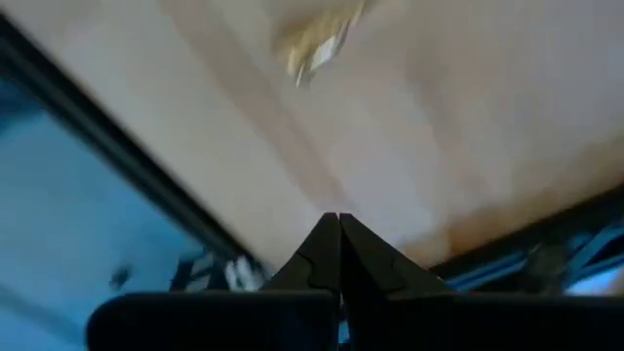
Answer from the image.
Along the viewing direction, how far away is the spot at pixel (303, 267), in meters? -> 0.07 m
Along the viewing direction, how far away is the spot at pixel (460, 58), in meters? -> 0.19 m
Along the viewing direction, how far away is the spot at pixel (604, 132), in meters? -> 0.22 m
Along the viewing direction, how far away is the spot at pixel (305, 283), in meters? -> 0.06 m
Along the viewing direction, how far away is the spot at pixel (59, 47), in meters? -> 0.17 m
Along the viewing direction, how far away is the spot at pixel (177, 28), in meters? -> 0.17 m
